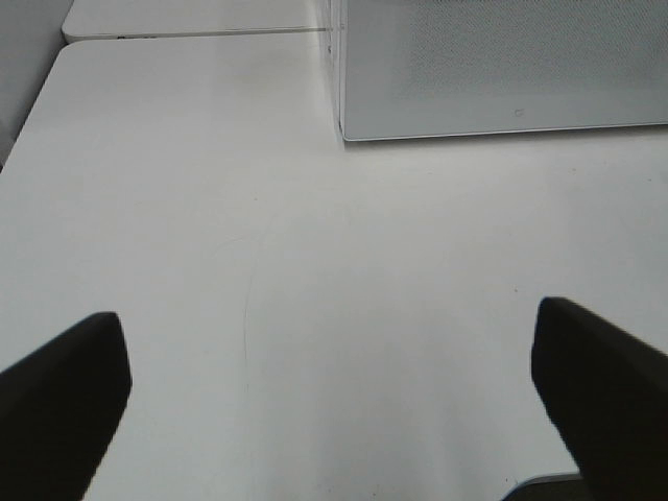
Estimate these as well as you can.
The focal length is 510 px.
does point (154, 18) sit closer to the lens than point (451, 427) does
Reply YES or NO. NO
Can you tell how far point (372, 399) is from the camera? 0.365 metres
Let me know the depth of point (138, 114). 0.581 metres
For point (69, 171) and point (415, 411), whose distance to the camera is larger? point (69, 171)
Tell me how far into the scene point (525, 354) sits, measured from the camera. 0.387 metres
